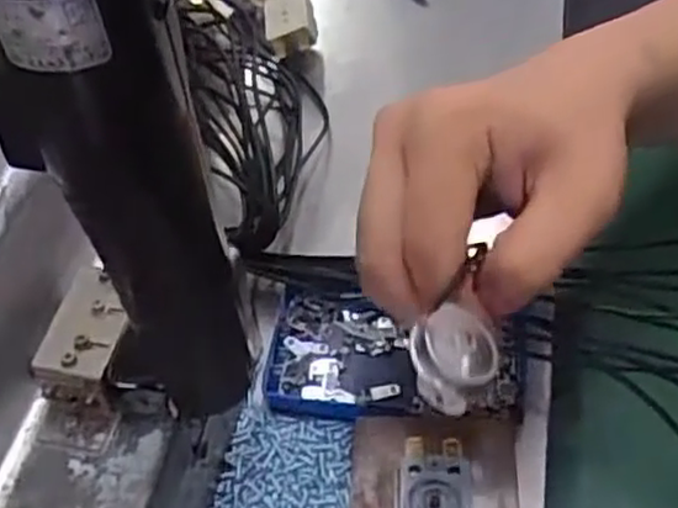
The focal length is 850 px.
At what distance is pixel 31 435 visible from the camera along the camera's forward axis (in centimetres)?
29.5

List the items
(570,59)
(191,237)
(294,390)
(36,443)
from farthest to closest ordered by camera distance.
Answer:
(294,390)
(570,59)
(36,443)
(191,237)

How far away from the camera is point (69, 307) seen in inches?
11.63

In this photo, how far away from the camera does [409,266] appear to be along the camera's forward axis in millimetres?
278

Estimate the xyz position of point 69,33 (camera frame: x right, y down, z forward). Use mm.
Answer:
(-50, -41, 156)

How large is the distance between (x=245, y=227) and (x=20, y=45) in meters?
0.249

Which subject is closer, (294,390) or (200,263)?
(200,263)

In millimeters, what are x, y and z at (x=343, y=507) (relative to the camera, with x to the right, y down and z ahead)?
(2, 104, 353)

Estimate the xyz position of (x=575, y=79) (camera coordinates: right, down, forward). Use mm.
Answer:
(89, -66, 319)

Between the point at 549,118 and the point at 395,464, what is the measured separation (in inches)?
5.73

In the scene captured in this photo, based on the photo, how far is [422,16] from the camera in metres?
0.562

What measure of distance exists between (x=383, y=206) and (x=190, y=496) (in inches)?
5.24

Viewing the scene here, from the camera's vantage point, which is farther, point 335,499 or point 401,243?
point 335,499

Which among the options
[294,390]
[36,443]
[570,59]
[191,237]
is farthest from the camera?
[294,390]

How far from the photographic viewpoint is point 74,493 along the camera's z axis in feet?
0.927

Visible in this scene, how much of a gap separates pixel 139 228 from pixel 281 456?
15.4 cm

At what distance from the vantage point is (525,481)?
357 mm

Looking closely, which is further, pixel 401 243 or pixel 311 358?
pixel 311 358

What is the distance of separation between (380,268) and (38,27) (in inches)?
6.03

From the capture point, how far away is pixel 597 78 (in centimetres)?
32.3

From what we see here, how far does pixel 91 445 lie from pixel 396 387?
14.3 centimetres

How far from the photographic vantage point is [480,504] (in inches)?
12.90

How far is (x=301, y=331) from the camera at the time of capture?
0.398 meters
